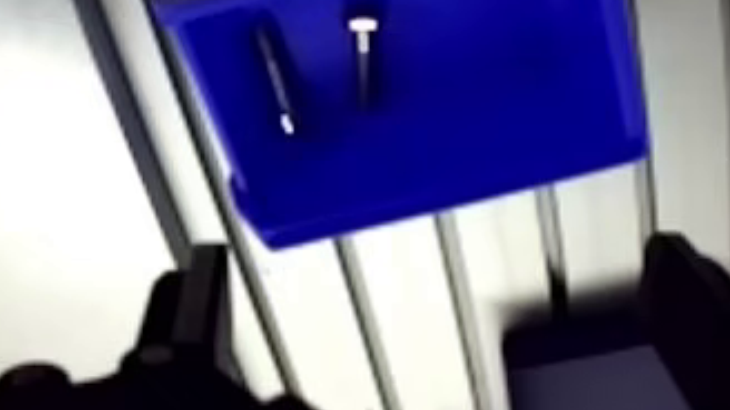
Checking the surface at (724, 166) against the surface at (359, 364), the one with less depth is the surface at (724, 166).
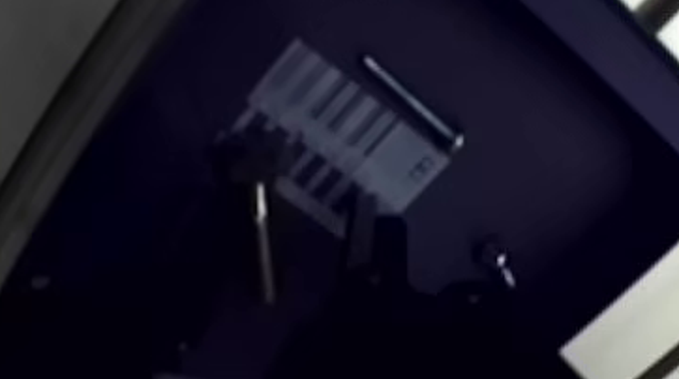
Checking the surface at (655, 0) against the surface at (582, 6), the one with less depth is the surface at (582, 6).
